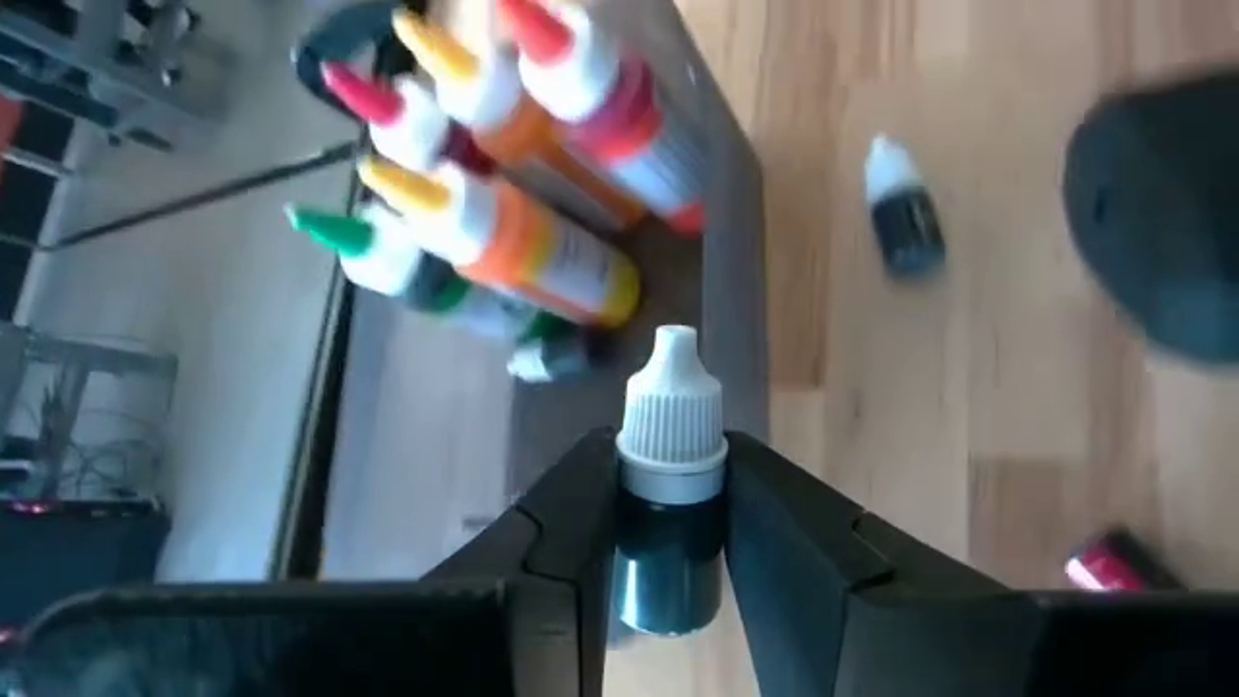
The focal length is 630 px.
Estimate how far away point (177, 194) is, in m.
2.920
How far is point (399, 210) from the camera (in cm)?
18.7
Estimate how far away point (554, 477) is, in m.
0.085
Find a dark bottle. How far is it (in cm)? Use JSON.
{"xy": [674, 419], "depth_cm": 9.0}
